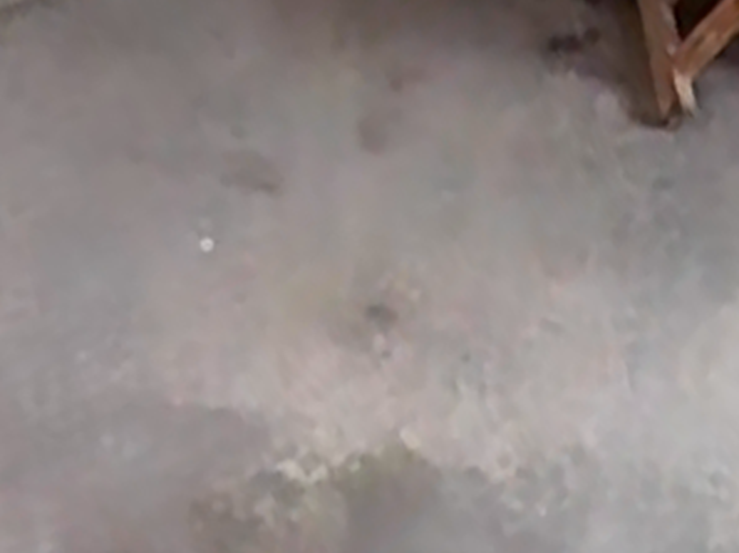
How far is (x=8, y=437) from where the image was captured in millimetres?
1131

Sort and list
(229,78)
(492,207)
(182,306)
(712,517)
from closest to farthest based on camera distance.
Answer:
(712,517) → (182,306) → (492,207) → (229,78)

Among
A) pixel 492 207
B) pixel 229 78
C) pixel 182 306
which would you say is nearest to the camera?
pixel 182 306

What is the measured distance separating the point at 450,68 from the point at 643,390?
1.673 ft

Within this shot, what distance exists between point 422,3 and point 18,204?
51.0 cm

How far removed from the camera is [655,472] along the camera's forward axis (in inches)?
43.19

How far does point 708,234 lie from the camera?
1340 millimetres

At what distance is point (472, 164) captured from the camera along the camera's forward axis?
145.6 cm

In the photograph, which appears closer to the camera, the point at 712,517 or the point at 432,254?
the point at 712,517

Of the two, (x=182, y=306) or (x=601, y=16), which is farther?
(x=601, y=16)

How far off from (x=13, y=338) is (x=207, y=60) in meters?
0.503

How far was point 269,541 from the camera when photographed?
1061 mm

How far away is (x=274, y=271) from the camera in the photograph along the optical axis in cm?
129.2

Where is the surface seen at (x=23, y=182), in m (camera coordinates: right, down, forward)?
(-0.312, -0.086, 1.438)

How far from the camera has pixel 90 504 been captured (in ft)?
3.568

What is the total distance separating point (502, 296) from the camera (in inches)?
49.69

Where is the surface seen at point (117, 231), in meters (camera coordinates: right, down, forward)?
(-0.216, -0.039, 1.360)

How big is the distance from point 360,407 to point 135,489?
173mm

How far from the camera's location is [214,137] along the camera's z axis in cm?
147.9

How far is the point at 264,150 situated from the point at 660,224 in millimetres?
380

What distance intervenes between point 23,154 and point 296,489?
20.62 inches

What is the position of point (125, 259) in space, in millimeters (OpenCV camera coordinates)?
(-203, -15, 1318)

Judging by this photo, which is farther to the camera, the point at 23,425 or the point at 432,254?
the point at 432,254
